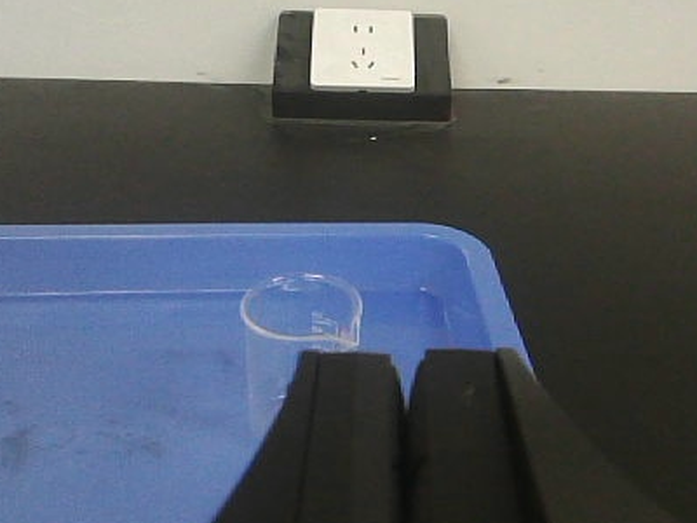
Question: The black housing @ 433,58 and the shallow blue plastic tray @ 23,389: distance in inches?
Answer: The distance of the black housing @ 433,58 from the shallow blue plastic tray @ 23,389 is about 16.8 in.

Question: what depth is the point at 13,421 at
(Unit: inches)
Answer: From the viewpoint of this photo, the point at 13,421 is 15.1 in away.

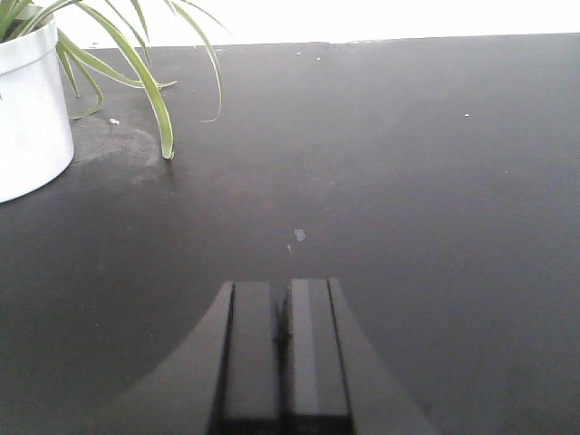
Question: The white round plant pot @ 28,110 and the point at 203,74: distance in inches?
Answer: The distance of the white round plant pot @ 28,110 from the point at 203,74 is about 11.9 in.

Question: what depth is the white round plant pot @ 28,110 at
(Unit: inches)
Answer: From the viewpoint of this photo, the white round plant pot @ 28,110 is 14.3 in away.

